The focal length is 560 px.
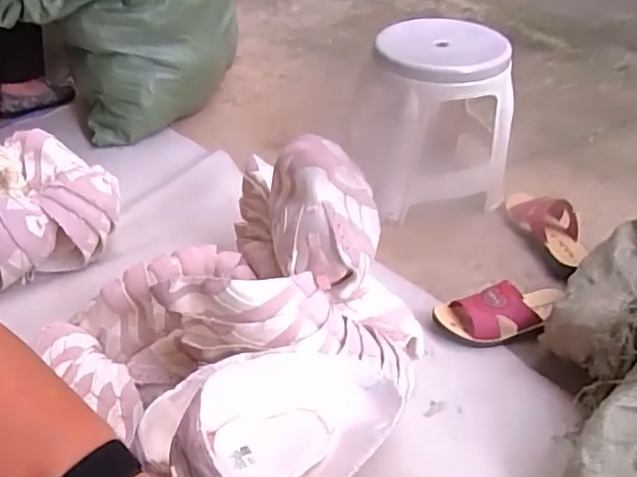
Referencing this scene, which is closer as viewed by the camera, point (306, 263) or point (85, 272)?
point (306, 263)

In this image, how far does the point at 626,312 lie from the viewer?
2.607 feet

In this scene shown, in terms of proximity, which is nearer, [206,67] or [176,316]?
[176,316]

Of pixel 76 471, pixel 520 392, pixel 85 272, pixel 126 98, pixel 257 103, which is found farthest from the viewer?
pixel 257 103

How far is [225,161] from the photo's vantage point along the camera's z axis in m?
1.24

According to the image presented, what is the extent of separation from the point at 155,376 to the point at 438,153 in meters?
0.96

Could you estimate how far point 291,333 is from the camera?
66.8 centimetres

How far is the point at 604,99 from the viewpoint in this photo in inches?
63.77

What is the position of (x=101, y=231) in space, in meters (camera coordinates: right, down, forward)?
(-0.403, -0.013, 0.990)

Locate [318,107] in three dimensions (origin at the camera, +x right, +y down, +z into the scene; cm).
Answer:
(-1.2, -34.8, 152.9)

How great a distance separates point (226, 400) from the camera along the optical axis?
531 mm

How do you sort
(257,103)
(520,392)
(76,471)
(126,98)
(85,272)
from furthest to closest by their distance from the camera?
(257,103), (126,98), (85,272), (520,392), (76,471)

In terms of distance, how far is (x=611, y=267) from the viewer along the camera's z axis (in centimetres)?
90.4

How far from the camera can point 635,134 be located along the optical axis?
1491 millimetres

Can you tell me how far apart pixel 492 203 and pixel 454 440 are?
51.0 cm

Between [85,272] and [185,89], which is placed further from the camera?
[185,89]

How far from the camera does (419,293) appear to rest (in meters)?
1.00

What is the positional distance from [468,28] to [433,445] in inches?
28.81

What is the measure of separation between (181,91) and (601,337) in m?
1.03

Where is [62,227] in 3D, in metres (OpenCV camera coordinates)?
(-0.464, -0.020, 0.956)

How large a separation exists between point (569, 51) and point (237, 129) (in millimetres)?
1014

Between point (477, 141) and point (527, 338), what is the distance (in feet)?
1.94

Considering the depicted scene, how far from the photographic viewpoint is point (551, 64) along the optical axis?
69.81 inches
